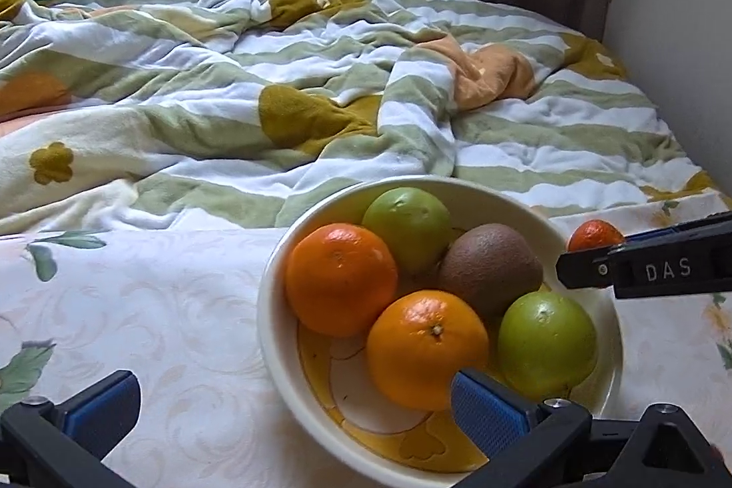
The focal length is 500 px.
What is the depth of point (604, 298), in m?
0.239
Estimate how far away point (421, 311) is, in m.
0.215
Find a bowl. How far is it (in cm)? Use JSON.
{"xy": [419, 453], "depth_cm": 21.7}
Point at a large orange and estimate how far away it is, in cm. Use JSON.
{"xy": [341, 275], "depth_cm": 23.2}
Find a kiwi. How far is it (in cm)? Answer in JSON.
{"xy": [489, 267], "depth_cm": 24.3}
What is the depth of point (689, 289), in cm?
13.3
